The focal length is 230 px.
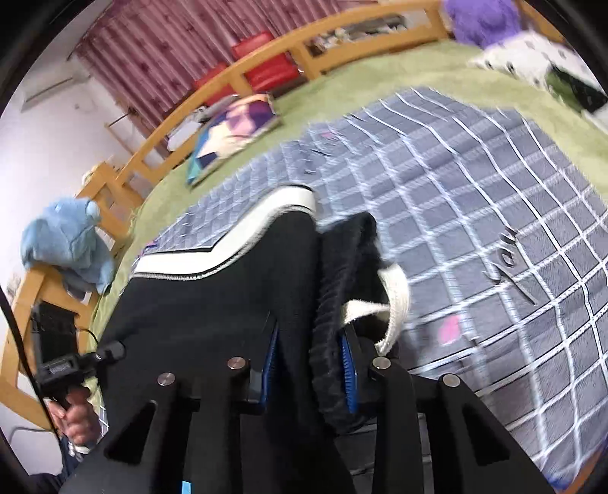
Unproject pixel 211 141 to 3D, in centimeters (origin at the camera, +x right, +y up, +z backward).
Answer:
(-30.3, 36.5, -62.2)

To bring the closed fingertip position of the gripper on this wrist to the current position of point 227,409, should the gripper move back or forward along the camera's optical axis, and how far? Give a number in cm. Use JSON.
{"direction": "back", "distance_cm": 7.5}

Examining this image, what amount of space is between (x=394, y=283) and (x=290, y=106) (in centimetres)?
76.3

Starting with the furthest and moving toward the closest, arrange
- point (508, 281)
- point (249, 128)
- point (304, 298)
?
point (249, 128) > point (508, 281) > point (304, 298)

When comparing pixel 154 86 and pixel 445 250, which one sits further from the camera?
pixel 154 86

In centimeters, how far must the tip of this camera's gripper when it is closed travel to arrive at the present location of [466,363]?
12.3

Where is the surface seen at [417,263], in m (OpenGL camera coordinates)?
(0.100, -0.005, -0.200)

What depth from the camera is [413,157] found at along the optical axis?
0.260 metres

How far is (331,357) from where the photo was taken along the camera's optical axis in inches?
3.79

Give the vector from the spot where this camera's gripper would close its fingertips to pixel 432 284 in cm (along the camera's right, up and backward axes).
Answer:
(10.6, 1.4, -5.3)

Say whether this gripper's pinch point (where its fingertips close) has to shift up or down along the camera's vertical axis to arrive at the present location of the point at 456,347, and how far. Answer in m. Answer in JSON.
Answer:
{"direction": "down", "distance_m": 0.031}

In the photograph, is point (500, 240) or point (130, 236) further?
point (130, 236)

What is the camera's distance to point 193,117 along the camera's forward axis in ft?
5.108

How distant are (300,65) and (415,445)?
1032 mm

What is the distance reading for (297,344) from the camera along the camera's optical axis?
0.103 m

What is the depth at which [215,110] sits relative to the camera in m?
1.463

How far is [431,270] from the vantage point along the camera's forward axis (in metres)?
0.189

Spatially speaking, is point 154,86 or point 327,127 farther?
point 154,86

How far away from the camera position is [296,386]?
0.091 m

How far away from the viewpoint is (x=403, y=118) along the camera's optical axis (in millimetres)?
335

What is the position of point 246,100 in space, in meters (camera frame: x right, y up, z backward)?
(-0.220, 0.554, -0.669)

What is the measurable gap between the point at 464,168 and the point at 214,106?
190.0 centimetres

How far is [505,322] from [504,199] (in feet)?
0.433

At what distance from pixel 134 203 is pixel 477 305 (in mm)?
1462

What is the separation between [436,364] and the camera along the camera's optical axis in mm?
145

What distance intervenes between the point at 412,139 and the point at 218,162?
1.844ft

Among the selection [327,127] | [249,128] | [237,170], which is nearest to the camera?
[327,127]
